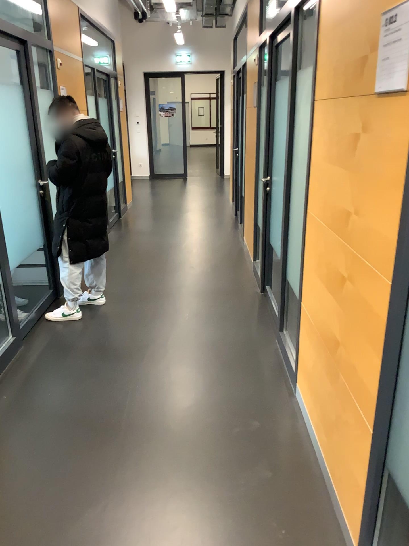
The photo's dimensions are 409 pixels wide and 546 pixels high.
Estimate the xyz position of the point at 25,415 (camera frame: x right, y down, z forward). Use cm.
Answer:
(-96, 80, 244)

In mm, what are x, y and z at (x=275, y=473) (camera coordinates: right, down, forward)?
(317, 918, 2014)

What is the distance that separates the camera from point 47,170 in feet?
11.3

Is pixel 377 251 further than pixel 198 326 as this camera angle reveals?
No

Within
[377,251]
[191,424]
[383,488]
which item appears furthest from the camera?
[191,424]

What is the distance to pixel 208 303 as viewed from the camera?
3.86 metres

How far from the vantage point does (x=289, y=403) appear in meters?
2.50

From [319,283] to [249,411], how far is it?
88 centimetres

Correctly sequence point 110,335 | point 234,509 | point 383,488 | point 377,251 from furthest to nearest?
1. point 110,335
2. point 234,509
3. point 383,488
4. point 377,251

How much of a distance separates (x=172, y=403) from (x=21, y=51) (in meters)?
2.74

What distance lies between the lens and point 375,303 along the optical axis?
4.38 ft

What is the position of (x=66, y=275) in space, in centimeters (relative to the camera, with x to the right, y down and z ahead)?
(-115, 7, 380)

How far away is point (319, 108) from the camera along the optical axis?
6.36 ft

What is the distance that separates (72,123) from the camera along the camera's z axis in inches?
133

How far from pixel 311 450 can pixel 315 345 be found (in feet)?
1.64

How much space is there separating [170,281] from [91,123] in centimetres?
163

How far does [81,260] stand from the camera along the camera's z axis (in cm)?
363

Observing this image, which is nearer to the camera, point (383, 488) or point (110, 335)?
point (383, 488)

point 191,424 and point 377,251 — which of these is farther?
point 191,424

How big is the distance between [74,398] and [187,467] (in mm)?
850

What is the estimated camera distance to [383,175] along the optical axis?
1274 mm

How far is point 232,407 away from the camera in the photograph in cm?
249

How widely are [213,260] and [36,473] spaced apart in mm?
3194
